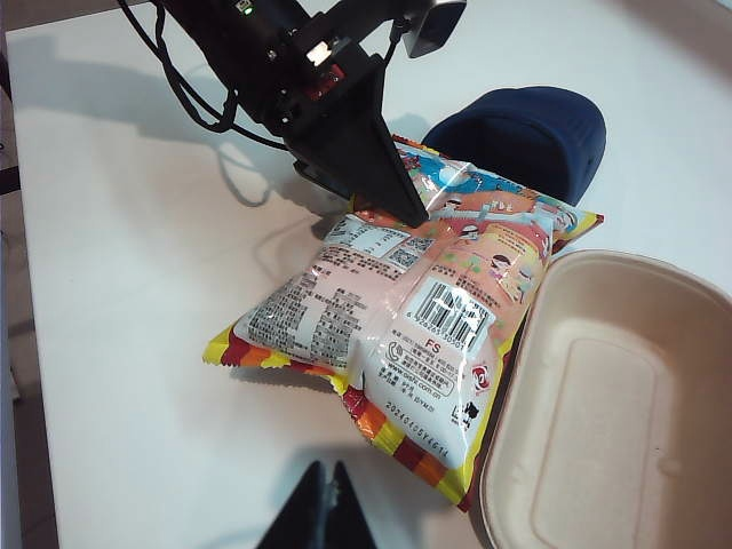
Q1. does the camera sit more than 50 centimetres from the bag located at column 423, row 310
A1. no

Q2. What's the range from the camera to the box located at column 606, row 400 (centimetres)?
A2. About 29.2 centimetres.

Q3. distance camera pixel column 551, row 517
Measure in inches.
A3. 10.1 inches.

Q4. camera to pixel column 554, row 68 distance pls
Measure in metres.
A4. Roughly 0.491 metres from the viewpoint.

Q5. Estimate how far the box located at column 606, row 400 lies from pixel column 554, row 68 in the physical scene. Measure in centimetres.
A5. About 33.3 centimetres.

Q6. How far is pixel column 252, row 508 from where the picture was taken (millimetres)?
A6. It's 261 millimetres away.

